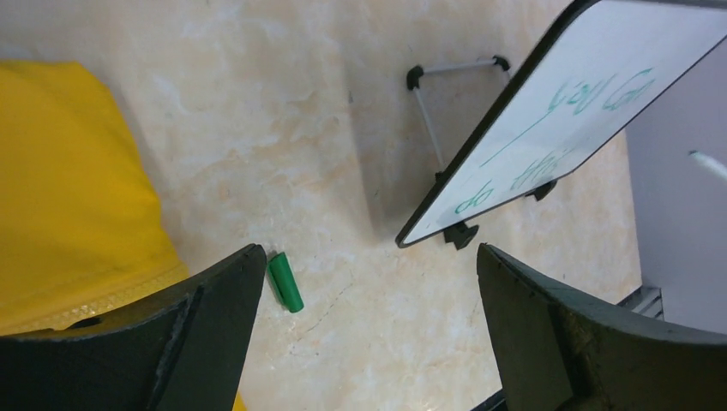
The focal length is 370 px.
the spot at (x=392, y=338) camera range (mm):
315
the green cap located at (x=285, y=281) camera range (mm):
250
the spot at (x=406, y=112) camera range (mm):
338
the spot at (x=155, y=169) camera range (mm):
216
